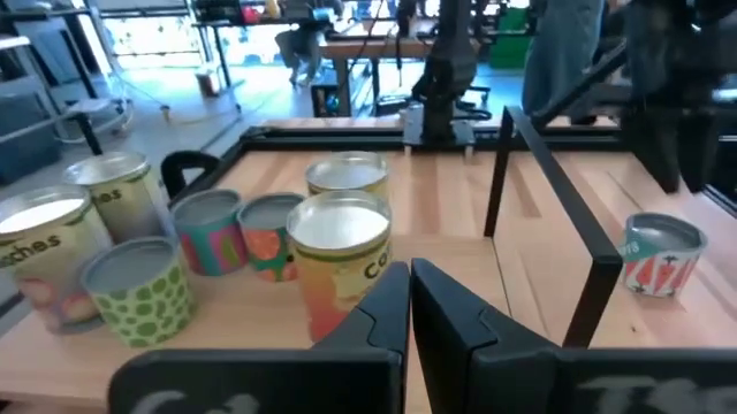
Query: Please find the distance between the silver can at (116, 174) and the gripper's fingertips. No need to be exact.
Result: 0.31 metres
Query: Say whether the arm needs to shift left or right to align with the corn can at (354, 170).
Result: Left
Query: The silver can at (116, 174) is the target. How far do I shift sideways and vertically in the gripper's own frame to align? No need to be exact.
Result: Left: 0.23 metres / down: 0.02 metres
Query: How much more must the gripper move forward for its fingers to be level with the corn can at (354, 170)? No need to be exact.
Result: 0.20 metres
